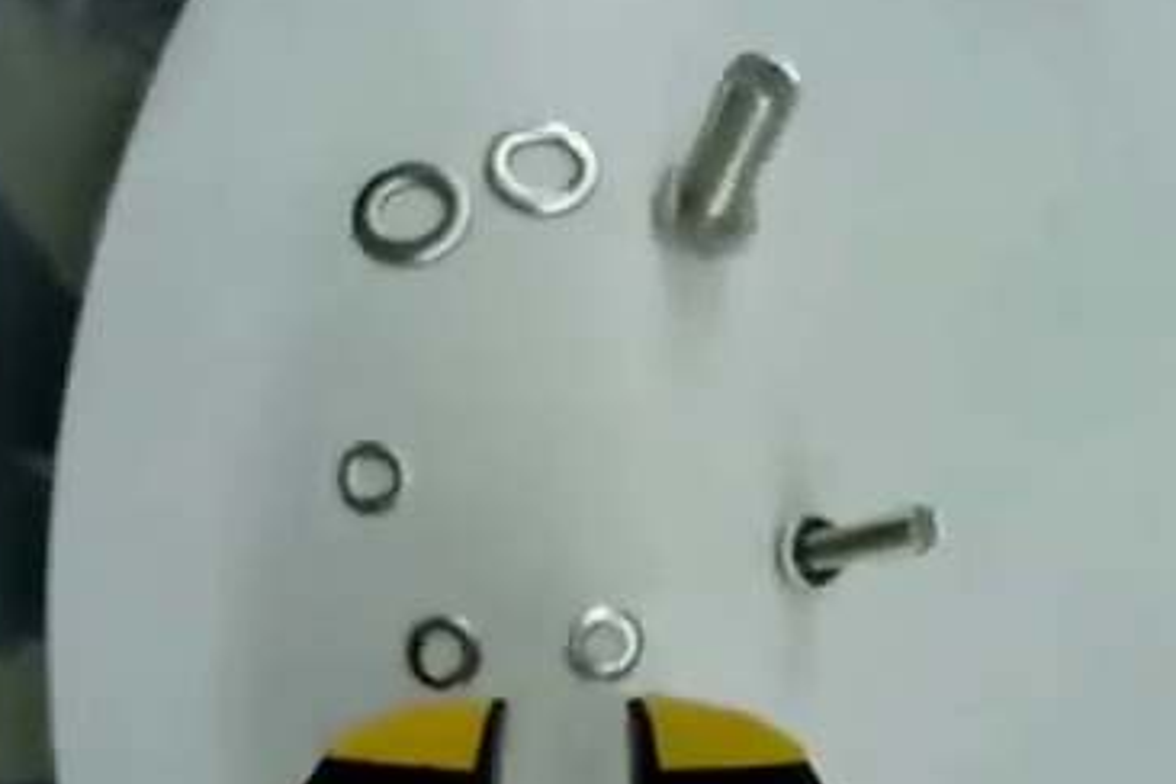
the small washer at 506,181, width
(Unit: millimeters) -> 35 millimeters
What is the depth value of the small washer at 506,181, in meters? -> 0.203 meters
